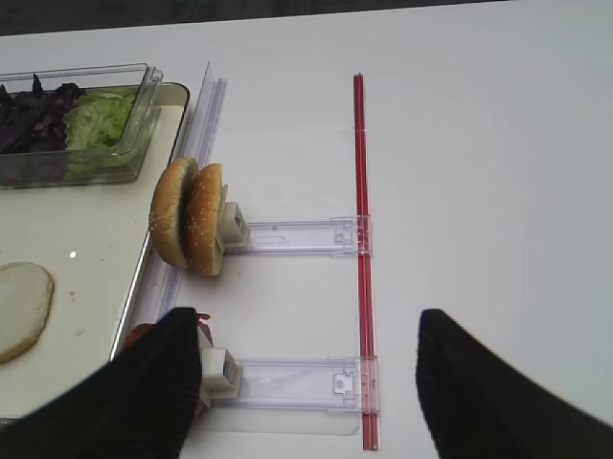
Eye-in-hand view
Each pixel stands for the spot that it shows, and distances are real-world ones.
distance the point at x=343, y=290 to the point at x=472, y=347 = 11.3 inches
distance the point at x=75, y=231 to the point at x=188, y=200 = 6.0 inches
distance the point at x=264, y=94 to the point at x=592, y=48 = 14.8 inches
the point at x=264, y=94 depth value = 21.3 inches
